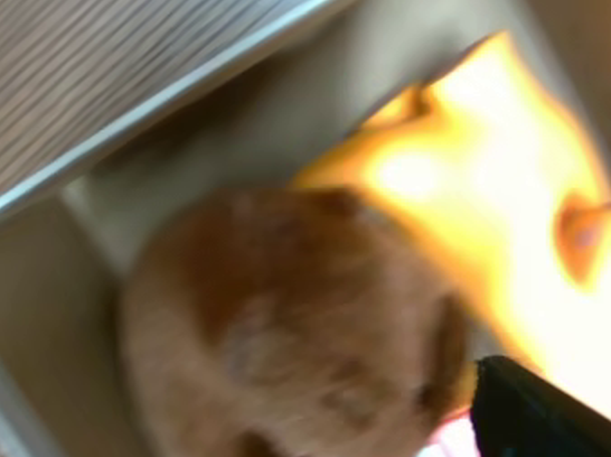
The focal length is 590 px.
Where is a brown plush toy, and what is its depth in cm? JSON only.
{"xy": [293, 320], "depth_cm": 13.6}
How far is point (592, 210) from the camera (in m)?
0.158
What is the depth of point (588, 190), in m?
0.160
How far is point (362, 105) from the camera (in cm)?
21.9
